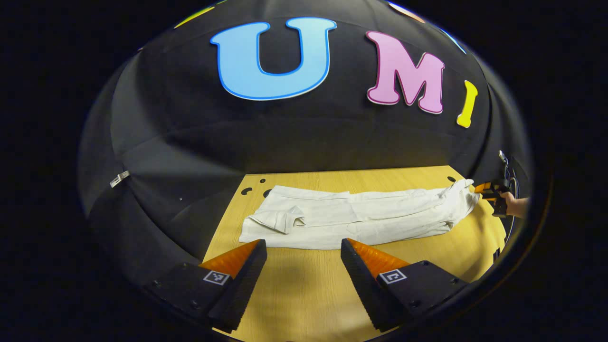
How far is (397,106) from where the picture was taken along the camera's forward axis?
0.359 m

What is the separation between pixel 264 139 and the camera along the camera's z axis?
0.458m

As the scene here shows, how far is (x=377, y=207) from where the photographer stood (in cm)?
42.3

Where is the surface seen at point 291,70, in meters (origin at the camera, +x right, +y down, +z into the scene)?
(-0.029, -0.287, 0.285)

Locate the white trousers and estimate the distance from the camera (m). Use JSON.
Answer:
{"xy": [361, 218], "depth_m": 0.390}

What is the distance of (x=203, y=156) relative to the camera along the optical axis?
473 mm

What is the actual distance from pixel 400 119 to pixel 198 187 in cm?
80.3

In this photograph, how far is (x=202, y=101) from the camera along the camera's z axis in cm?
31.9

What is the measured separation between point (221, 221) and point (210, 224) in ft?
0.948

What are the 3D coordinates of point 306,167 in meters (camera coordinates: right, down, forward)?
(0.010, -0.028, 0.569)

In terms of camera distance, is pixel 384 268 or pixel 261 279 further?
pixel 261 279

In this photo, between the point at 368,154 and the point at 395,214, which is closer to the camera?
the point at 395,214

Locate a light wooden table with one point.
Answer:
[304, 289]

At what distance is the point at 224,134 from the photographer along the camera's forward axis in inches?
16.56

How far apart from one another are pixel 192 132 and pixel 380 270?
58.1 centimetres

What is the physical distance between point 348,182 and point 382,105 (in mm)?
333

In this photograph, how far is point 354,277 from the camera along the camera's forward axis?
92 mm

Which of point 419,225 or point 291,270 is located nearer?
point 291,270

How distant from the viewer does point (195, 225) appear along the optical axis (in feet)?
1.741
